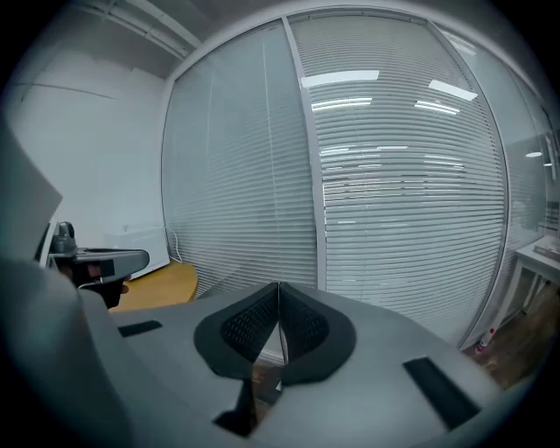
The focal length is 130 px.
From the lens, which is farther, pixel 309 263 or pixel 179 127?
pixel 179 127

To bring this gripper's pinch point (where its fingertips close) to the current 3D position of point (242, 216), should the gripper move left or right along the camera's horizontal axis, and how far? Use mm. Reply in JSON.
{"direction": "left", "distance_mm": 151}

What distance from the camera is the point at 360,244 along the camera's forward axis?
0.394 metres

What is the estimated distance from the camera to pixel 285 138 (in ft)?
1.416

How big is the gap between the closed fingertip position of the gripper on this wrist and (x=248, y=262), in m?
0.477

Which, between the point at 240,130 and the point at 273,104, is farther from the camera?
the point at 240,130

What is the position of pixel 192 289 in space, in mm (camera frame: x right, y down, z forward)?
(-361, 275, 445)

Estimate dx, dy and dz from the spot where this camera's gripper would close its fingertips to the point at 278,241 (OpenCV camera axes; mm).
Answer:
(-3, 19, 382)

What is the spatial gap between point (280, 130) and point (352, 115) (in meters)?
0.260

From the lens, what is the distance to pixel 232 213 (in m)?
0.544

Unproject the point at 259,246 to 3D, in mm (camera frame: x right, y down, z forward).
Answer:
(-88, 98, 519)

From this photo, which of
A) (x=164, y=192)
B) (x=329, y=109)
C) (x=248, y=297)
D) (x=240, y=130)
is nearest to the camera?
(x=248, y=297)

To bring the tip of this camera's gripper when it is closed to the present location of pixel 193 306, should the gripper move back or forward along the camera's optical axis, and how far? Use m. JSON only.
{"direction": "back", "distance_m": 0.047}

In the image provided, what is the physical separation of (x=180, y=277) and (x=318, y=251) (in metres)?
0.642

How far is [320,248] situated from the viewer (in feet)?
1.437

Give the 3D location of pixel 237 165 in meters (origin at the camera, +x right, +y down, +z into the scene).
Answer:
(-0.182, -0.233, 0.510)

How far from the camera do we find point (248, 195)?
1.670ft

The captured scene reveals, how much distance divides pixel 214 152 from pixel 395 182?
73.2 centimetres

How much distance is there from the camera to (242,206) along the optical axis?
52.3 cm

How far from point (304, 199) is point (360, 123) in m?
0.324

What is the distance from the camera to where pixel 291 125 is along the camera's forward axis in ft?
1.368

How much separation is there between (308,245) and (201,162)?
64.1cm

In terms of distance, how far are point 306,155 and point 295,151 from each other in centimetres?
4.3

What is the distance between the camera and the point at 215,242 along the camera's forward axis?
599mm

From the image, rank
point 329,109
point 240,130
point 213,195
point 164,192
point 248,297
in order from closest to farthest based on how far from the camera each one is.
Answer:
point 248,297 → point 329,109 → point 240,130 → point 213,195 → point 164,192

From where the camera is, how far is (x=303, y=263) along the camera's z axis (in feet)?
1.533
